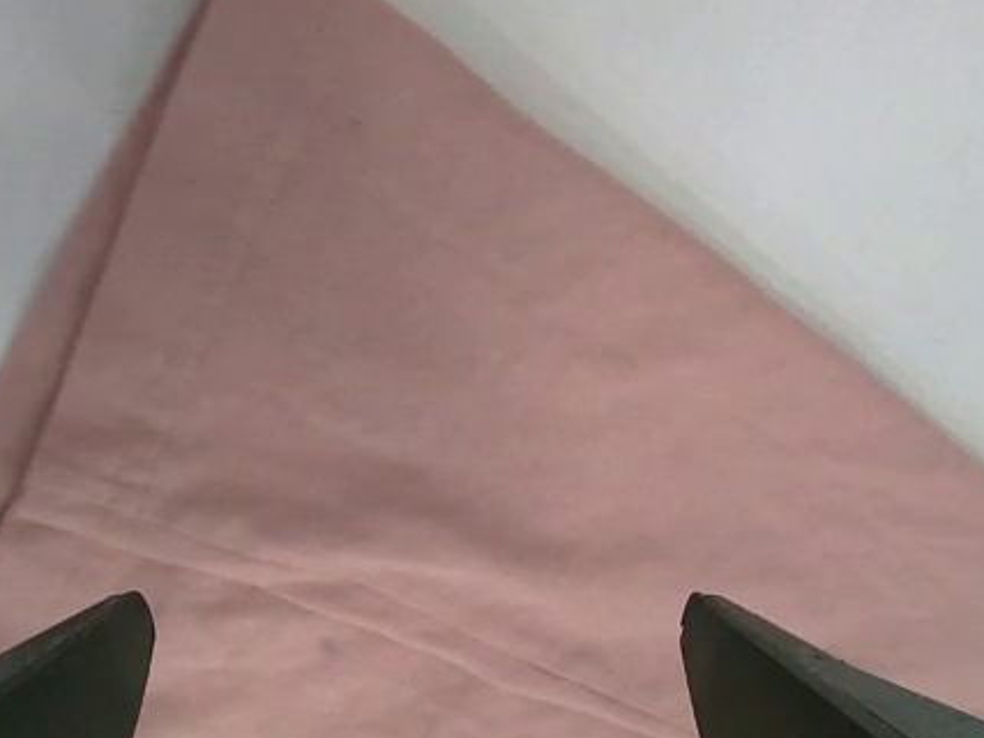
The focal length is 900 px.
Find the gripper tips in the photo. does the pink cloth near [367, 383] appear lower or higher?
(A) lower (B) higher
(B)
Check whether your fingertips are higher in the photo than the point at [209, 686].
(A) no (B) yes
(B)
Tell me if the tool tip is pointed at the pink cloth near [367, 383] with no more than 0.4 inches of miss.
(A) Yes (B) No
(B)
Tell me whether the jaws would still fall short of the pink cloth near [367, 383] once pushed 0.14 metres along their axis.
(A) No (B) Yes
(A)
